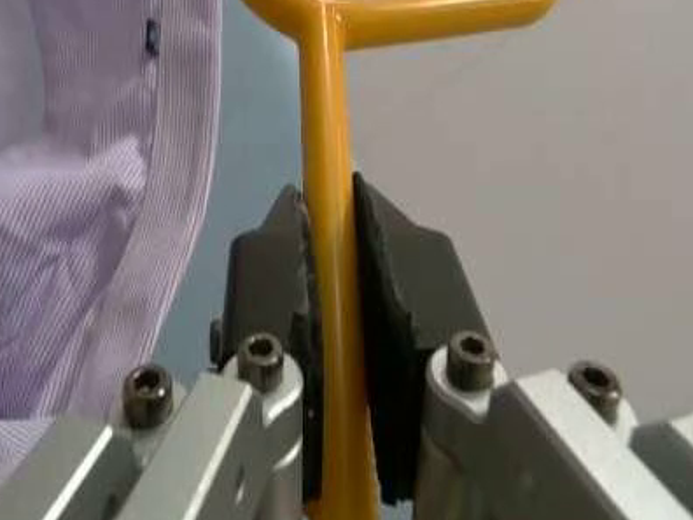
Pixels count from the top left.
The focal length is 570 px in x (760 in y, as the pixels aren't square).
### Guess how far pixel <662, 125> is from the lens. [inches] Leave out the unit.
27.6

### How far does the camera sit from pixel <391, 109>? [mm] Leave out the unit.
757

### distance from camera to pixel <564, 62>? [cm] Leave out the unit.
73.3

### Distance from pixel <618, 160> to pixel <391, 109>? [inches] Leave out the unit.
10.7

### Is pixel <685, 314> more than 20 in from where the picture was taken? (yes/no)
yes

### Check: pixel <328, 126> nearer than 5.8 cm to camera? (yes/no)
no

